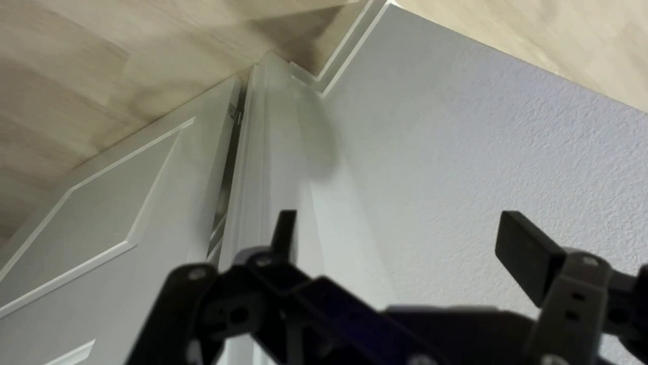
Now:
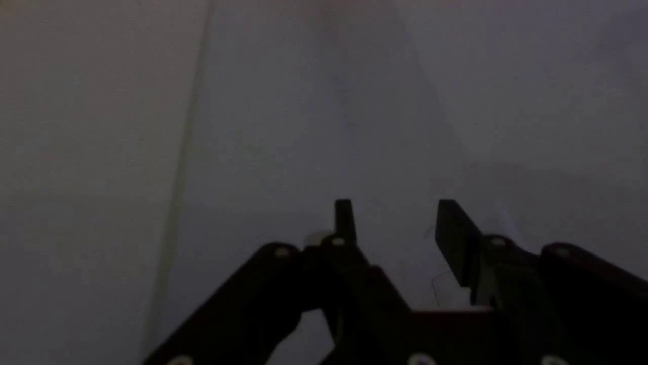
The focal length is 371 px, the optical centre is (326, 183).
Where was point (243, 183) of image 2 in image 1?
hidden
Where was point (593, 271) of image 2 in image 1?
on the gripper
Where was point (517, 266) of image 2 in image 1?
on the gripper
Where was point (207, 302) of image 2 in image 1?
on the gripper
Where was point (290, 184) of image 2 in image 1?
hidden
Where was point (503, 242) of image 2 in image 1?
on the gripper
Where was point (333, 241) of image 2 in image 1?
on the gripper
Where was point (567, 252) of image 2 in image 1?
on the gripper
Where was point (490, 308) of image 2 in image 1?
on the gripper
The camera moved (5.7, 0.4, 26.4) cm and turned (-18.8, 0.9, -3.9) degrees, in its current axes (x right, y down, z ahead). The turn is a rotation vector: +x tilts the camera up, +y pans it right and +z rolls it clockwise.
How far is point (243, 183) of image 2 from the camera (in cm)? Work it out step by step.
Same point in image 1: hidden, so can't triangulate
Depth: about 20.3 cm
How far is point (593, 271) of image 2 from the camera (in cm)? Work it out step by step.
Same point in image 1: it moves with the camera, so can't triangulate
Depth: about 10.8 cm
